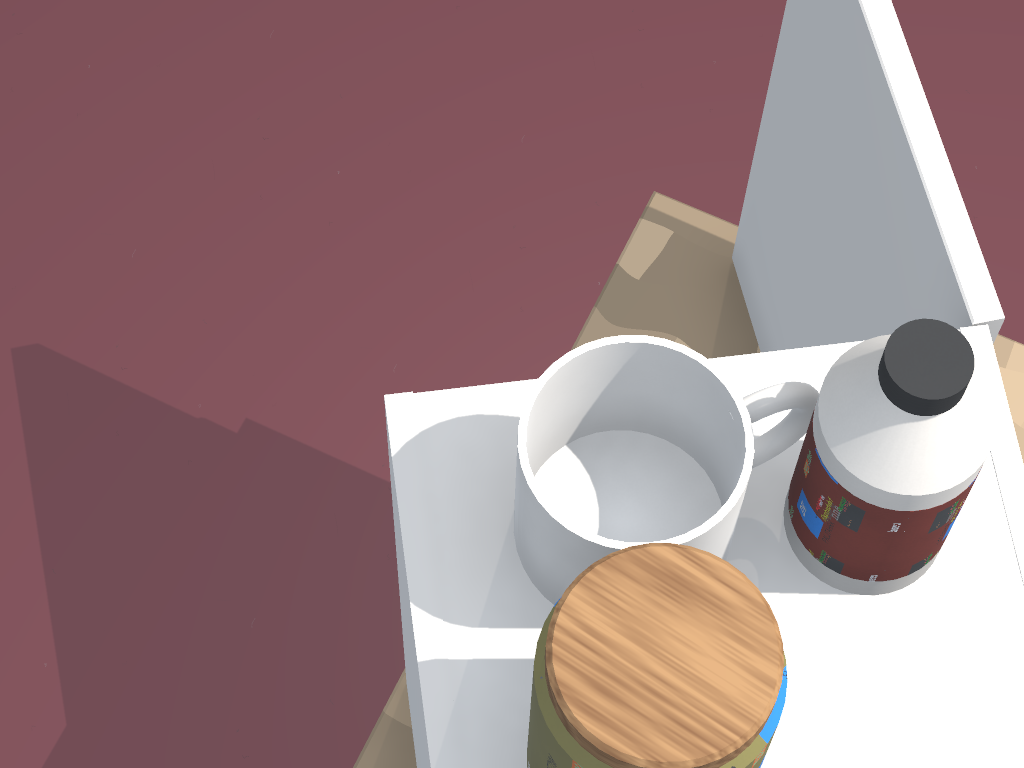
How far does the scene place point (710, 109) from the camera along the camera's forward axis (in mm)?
2188

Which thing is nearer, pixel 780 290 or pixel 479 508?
pixel 479 508

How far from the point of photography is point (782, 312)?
1245 mm

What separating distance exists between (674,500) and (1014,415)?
0.48 metres

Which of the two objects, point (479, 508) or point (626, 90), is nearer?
point (479, 508)

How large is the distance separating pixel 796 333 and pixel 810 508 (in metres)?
0.39

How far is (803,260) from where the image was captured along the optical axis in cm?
117.8

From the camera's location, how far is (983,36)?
2.23 m

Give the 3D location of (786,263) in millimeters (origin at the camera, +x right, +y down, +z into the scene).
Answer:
(145, -64, 1215)

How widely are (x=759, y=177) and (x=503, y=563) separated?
42.5 cm

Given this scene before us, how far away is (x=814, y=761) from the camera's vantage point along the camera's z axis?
846 millimetres

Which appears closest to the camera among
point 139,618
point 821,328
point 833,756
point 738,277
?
point 833,756

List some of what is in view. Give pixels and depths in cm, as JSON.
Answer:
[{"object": "jar", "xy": [657, 666], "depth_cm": 72.8}]

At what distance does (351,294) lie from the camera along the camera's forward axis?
2.10m

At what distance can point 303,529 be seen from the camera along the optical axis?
1.99 m

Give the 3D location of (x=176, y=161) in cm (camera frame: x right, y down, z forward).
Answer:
(-31.5, -20.9, 215.3)

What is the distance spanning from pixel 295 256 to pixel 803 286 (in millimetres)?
989

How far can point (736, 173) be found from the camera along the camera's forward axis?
7.078ft
